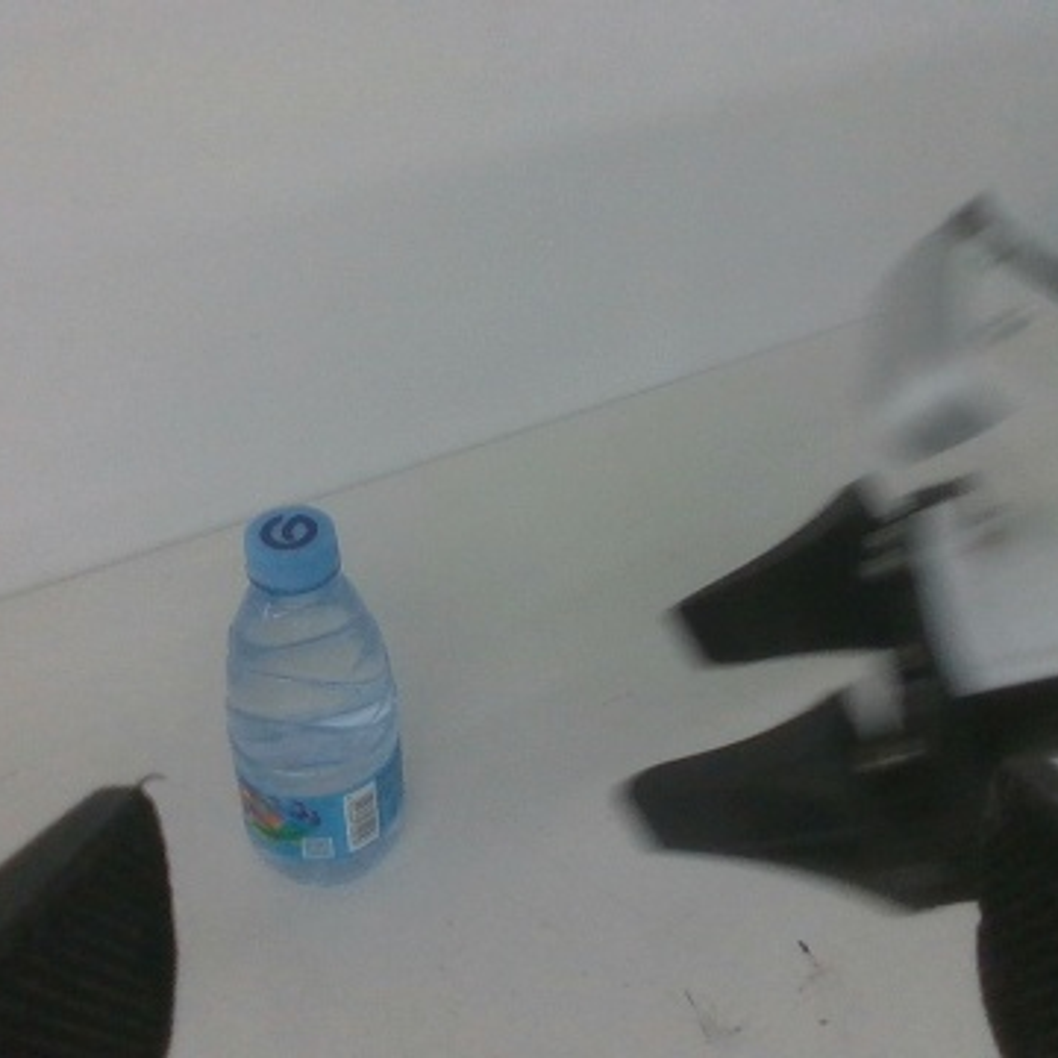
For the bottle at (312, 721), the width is 2.4 inches.
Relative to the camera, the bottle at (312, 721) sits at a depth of 18.7 inches.
